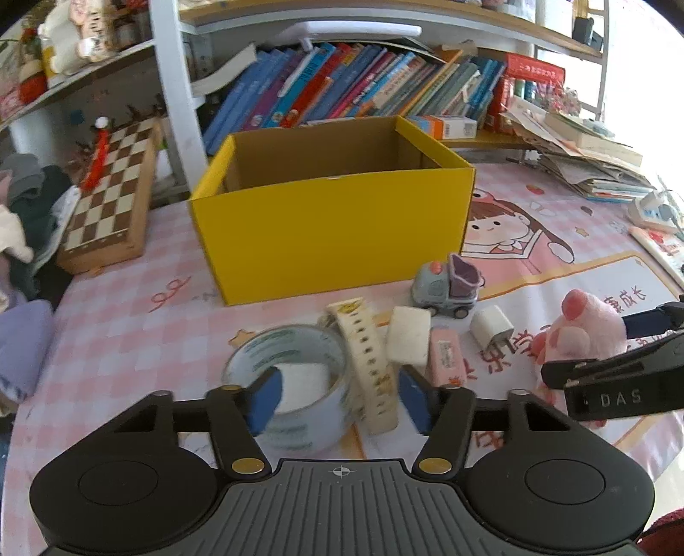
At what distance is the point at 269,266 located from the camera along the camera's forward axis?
10.87 inches

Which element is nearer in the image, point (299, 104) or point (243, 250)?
point (243, 250)

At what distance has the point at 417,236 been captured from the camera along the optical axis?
0.915 ft

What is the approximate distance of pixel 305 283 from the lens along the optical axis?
0.297m

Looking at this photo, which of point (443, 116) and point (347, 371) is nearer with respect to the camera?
point (347, 371)

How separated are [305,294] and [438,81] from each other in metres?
0.534

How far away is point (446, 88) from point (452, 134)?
0.108m

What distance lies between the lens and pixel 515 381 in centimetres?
22.5

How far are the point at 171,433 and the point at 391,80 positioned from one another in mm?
640

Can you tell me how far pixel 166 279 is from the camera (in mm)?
338

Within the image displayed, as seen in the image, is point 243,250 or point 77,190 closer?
point 243,250

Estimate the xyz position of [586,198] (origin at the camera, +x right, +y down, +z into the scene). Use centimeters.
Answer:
(47.1, -18.7, 46.3)

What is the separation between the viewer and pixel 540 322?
26.6 cm

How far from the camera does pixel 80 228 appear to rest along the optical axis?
1.125ft

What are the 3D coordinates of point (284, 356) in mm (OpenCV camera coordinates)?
(-43, 45, 230)

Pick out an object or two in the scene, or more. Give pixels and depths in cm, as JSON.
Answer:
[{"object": "cream watch strap", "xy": [368, 364], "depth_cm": 17.9}, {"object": "open yellow cardboard box", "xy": [334, 223], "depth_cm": 25.6}]

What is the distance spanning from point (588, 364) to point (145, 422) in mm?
191

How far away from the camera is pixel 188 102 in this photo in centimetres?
38.8
